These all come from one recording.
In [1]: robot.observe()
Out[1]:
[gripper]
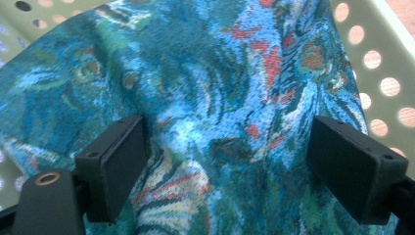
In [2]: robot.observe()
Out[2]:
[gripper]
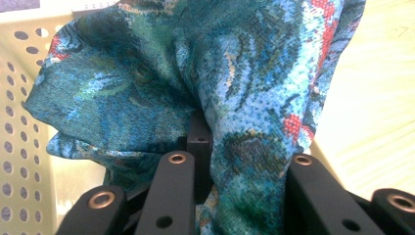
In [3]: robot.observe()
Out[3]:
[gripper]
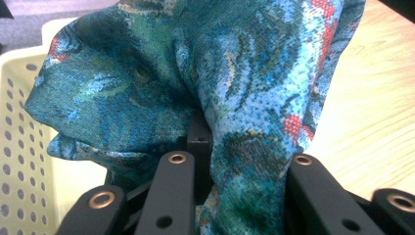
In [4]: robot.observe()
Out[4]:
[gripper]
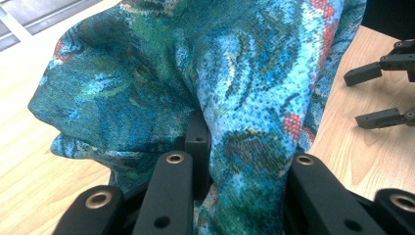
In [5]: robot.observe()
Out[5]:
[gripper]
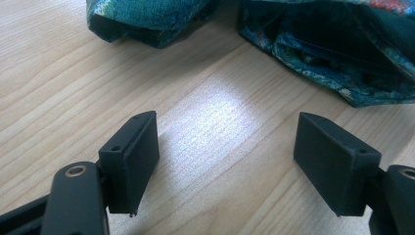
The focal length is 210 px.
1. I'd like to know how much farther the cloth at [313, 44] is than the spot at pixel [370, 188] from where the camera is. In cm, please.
5.7 cm
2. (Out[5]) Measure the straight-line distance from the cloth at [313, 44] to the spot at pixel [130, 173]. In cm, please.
11.5 cm
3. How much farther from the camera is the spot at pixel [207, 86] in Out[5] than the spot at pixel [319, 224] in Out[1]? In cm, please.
3.2 cm
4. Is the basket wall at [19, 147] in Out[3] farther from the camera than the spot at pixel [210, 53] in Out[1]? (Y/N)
Y
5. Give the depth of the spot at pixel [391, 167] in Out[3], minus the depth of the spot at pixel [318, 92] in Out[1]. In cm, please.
18.2 cm
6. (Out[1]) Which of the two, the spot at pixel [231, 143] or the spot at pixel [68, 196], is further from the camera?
the spot at pixel [231, 143]
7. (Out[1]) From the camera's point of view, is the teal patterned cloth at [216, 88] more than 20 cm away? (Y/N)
N
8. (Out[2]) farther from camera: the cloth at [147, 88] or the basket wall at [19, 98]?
the basket wall
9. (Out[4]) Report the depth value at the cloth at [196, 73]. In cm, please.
8.2 cm
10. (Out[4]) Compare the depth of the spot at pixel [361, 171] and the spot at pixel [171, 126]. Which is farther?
the spot at pixel [361, 171]
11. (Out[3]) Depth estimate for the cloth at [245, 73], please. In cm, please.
7.0 cm
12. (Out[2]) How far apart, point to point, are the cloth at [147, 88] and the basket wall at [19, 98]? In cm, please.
14.5 cm
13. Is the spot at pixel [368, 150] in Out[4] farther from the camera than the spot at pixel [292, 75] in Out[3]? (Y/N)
Y
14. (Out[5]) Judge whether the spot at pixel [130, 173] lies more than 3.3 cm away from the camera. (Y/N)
Y
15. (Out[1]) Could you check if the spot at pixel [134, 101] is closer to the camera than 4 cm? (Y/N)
N
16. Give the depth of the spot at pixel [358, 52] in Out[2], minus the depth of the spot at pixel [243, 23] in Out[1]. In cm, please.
23.2 cm
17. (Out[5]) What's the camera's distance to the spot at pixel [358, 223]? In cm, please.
8.4 cm
